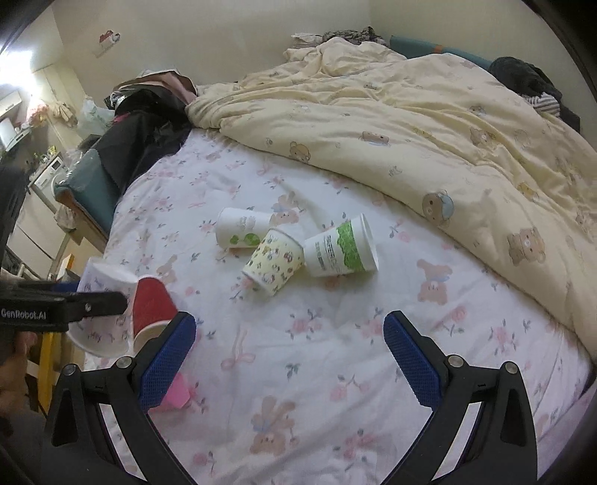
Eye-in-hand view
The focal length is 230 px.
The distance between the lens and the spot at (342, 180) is 40 cm.
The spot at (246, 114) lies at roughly 55 cm from the camera.
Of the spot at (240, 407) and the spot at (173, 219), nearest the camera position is the spot at (240, 407).
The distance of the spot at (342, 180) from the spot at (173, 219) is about 36 cm.
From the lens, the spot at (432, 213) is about 28 cm away.
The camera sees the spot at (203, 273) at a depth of 36 cm.
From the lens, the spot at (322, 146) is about 39 cm away.
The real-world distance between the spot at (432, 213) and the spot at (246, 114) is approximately 53 cm.
